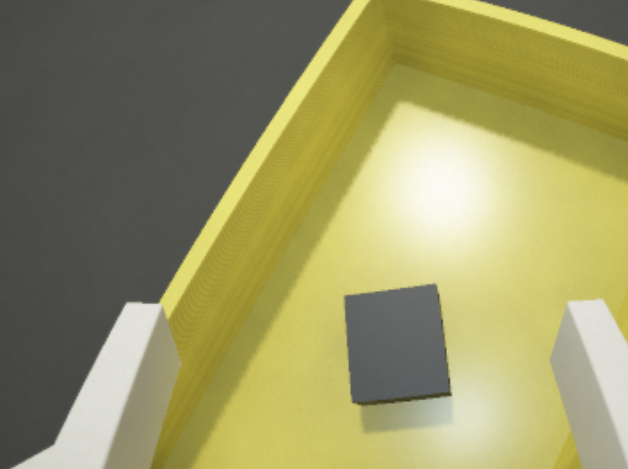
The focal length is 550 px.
Question: left or right for the tray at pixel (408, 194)
Answer: right

Question: left or right for the spot at pixel (24, 409)
Answer: left

Question: left or right for the spot at pixel (449, 54)
Answer: right

Question: Tell me the distance from the camera to the block. Use centimetres.
Answer: 16.2 cm

Question: How much further along its pointing direction must the tool tip go to reach the level of the tray in centimetres?
Answer: 10.0 cm

Question: Give me the side offset to the block, measured from the fingertips. Use centimetres.
Answer: 1.0 cm to the right

Question: What vertical correction in the tool frame aligns the tool tip with the block in centimetres?
Answer: 4.8 cm down

Question: How far in the gripper's pointing direction does the spot at pixel (449, 54) lie beyond the fingertips in centimetres?
Answer: 13.1 cm

